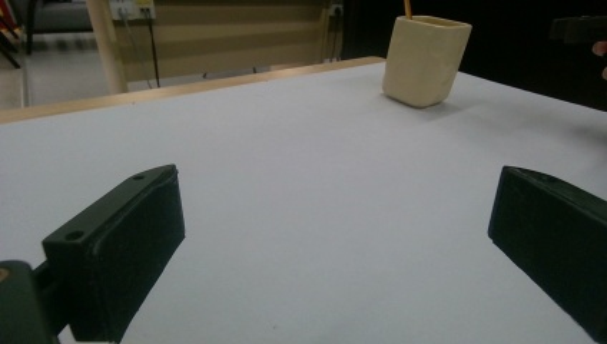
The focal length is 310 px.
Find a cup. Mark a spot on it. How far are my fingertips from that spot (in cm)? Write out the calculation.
Where the fingertips would meet: pixel (331, 177), depth ≈ 11.2 cm
Cup: pixel (428, 40), depth ≈ 39.9 cm
Forward = object depth - fingertip depth = 39.9 - 11.2 = 28.7 cm
Right of the fingertips ≈ 15.2 cm
Down from the fingertips ≈ -17.1 cm
Total distance = √(forward² + right² + down²) = √(28.7² + 15.2² + (-17.1)²) = 36.7 cm
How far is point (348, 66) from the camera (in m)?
0.670
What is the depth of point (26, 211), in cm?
22.0
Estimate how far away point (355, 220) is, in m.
0.243
